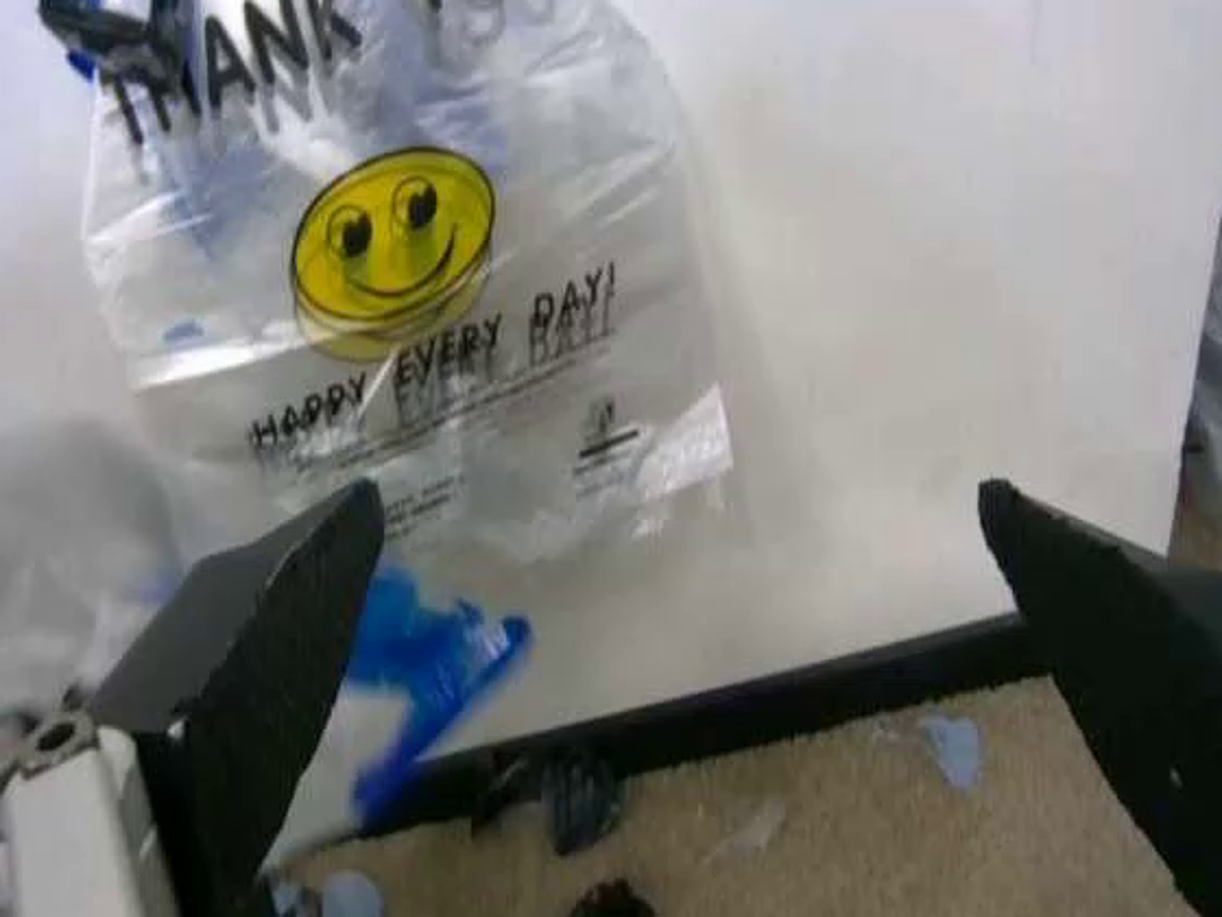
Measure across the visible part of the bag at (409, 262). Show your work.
True size ~ 33.3 cm
Edges: (90, 262), (697, 262)
Apparent size = 697 - 90 = 607 px
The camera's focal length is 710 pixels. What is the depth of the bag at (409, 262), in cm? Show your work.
Distance from the camera = focal length * true size / apparent size = 710 * 33.3 / 607 = 39.0 cm
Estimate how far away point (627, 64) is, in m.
0.382
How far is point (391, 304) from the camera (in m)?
0.380
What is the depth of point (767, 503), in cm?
50.0
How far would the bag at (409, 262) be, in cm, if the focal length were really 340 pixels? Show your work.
Distance from the camera = focal length * true size / apparent size = 340 * 33.3 / 607 = 18.7 cm
